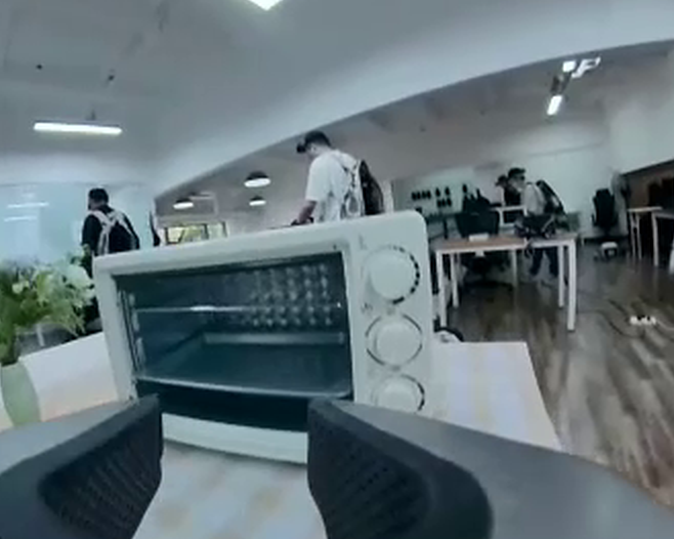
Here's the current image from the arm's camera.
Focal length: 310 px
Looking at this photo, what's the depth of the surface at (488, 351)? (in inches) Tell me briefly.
Approximately 24.3 inches.

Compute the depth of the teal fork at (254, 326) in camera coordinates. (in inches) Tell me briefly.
I can't find the teal fork in this picture.

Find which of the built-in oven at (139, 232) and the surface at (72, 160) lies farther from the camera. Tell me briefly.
No built-in oven in view, so I can't say.

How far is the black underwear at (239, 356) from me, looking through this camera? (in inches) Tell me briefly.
I can't tell, because I don't see any black underwear.

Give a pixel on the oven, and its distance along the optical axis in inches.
(275, 320), 22.5 inches

